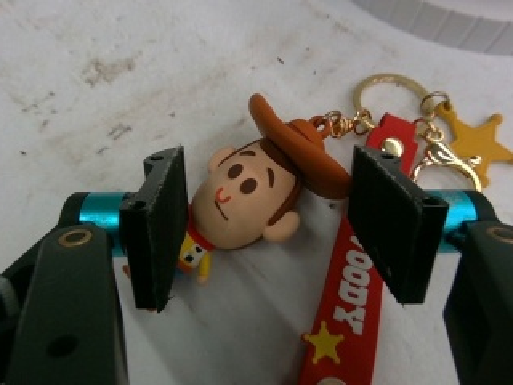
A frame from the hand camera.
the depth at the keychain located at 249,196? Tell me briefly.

The depth is 10.0 cm.

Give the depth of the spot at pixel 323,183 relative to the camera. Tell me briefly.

The spot at pixel 323,183 sits about 9.4 cm away.

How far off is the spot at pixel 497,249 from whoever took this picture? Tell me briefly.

It's about 6.4 cm away.

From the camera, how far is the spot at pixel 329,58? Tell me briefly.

It's about 14.2 cm away.

